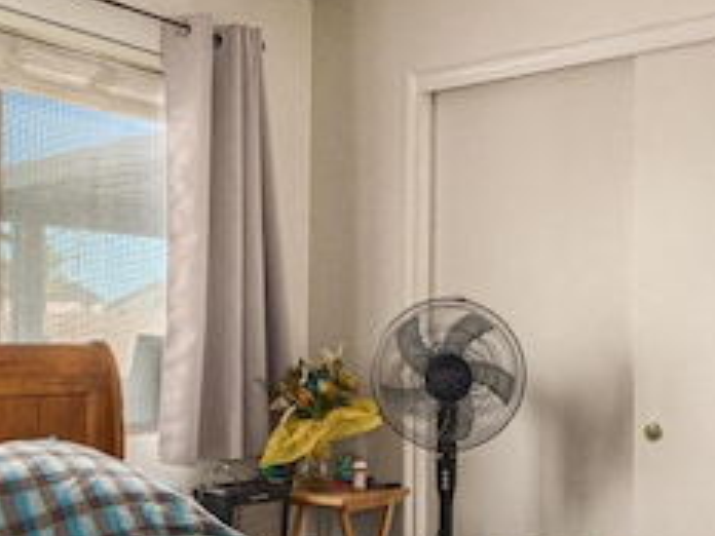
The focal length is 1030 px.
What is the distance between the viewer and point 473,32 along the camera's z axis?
329cm

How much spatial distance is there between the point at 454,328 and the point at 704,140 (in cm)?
85

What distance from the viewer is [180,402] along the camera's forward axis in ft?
9.79

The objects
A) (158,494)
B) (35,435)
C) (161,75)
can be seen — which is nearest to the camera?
(158,494)

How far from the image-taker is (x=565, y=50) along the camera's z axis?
3074mm

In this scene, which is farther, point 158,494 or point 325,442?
point 325,442

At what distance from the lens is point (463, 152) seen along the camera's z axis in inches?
133

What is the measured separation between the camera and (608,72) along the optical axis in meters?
3.06

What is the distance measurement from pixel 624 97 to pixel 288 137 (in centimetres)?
117

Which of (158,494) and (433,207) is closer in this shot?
(158,494)

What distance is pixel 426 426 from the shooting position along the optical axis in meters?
2.83

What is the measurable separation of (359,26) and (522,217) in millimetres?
931

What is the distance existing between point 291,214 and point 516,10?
3.33ft

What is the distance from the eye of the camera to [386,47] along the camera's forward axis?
11.5 ft

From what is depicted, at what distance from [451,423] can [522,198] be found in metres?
0.81

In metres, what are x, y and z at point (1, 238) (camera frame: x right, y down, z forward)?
(-0.95, -0.07, 2.80)

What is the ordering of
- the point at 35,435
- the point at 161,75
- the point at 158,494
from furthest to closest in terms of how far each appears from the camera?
the point at 161,75 > the point at 35,435 > the point at 158,494

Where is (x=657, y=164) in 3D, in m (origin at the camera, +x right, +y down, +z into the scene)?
(0.84, -0.29, 2.88)

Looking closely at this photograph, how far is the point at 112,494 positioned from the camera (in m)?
2.05

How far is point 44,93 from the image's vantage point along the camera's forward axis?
9.51 ft

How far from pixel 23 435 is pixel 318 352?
1.30 metres

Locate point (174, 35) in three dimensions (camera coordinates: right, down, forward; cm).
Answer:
(-54, -69, 314)

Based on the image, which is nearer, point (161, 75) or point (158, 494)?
point (158, 494)
